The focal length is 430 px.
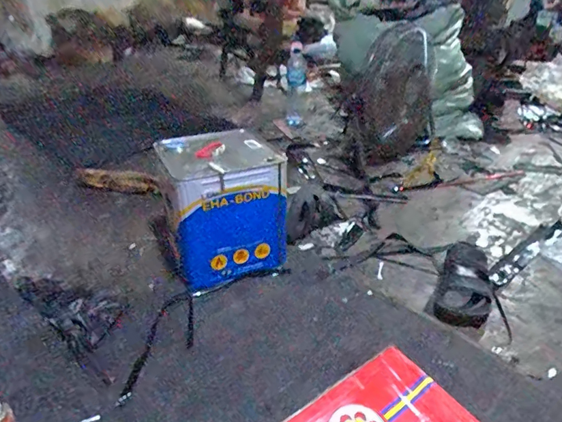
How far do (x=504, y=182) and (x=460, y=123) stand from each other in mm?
395

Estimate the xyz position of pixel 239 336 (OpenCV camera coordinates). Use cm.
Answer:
(-8.1, 24.4, 83.8)

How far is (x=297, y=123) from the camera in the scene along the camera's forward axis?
180.9 centimetres

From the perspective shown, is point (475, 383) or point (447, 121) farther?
point (447, 121)

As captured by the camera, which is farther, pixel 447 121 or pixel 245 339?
pixel 447 121

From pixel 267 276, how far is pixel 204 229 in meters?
0.174

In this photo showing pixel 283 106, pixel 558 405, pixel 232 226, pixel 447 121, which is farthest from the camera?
pixel 283 106

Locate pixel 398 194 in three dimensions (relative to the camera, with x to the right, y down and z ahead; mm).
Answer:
(361, -51, 1301)

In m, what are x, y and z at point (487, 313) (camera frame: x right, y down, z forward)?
(0.428, 0.211, 0.868)

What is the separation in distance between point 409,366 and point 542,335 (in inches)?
20.37

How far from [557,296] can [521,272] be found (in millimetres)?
90

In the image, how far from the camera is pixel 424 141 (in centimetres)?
160.1

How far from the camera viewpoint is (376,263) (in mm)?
1010

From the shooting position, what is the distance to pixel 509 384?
71.6 centimetres

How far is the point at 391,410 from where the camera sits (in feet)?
1.478

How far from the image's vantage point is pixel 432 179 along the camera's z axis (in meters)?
1.367

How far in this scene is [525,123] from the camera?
1.793 metres

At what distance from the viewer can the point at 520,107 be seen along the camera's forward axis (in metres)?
1.890

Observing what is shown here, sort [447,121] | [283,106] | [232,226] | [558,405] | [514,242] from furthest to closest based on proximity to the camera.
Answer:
[283,106] → [447,121] → [514,242] → [232,226] → [558,405]

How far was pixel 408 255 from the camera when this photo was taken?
3.400ft

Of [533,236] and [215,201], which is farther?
[533,236]

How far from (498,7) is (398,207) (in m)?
1.318

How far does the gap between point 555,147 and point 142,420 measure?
1673 mm
